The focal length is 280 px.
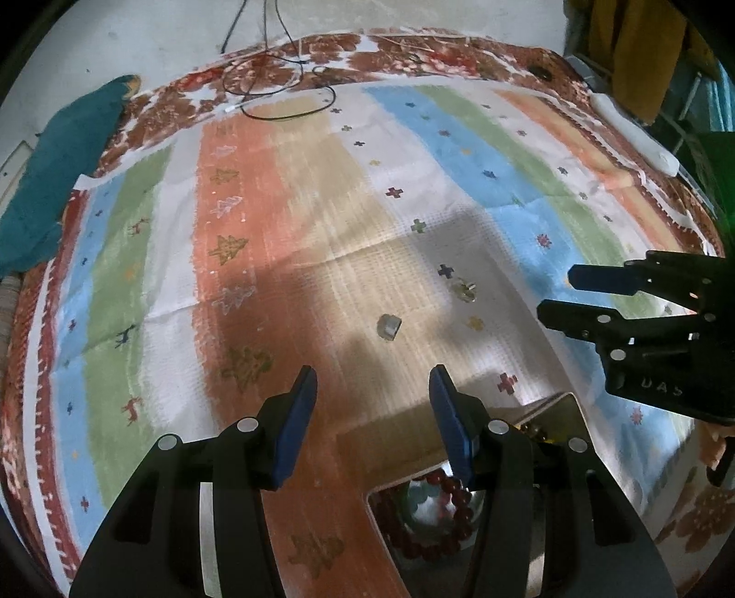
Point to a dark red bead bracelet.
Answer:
[447, 515]

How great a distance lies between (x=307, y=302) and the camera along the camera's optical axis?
0.236 meters

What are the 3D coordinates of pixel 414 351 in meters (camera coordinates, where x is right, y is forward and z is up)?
(0.033, 0.220, -0.037)

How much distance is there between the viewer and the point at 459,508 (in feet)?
0.500

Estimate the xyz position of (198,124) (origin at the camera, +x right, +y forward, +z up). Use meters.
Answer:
(-0.342, 0.393, 0.351)

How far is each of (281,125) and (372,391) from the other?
1.352ft

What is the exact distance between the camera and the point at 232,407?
187mm

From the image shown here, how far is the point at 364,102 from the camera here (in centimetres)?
41.4

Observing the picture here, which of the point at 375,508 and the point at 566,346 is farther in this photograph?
the point at 566,346

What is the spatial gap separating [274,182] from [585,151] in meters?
0.622

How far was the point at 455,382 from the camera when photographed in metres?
0.209

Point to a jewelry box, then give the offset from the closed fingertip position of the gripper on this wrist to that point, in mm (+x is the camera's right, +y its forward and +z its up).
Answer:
(527, 415), offset (92, 9, -31)

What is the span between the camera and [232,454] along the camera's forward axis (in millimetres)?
62

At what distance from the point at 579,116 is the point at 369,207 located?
2.728 feet

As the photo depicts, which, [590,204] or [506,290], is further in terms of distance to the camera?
[590,204]

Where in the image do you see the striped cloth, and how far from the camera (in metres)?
(321, 192), 0.298 metres

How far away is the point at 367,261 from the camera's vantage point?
0.257 m

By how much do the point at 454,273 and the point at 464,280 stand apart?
0.011 m

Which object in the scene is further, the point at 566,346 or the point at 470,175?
the point at 470,175

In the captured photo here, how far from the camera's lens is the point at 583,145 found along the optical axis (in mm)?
434

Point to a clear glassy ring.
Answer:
(465, 289)
